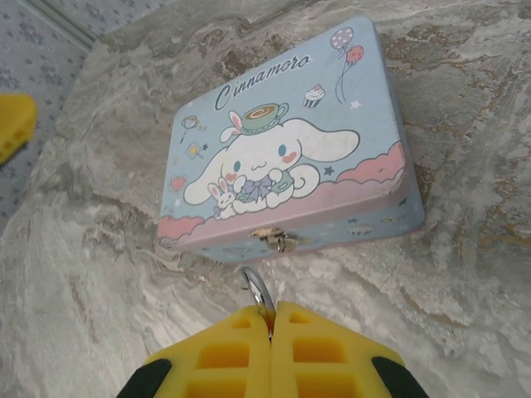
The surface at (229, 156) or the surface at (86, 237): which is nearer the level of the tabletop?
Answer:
The surface at (86, 237).
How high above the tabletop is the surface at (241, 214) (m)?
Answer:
Roughly 0.07 meters.
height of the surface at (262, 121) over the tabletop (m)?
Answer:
Roughly 0.08 meters.
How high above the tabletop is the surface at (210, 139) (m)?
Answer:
Roughly 0.08 meters.
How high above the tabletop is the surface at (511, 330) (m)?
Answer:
Roughly 0.00 meters.
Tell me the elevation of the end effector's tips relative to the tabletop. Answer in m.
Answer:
Roughly 0.14 meters.
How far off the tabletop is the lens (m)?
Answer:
Roughly 0.22 meters.
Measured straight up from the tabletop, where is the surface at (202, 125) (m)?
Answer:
Roughly 0.08 meters.
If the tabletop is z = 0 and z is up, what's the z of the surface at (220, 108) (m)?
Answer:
Roughly 0.08 meters.
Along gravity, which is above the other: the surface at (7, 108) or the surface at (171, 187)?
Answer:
The surface at (7, 108).
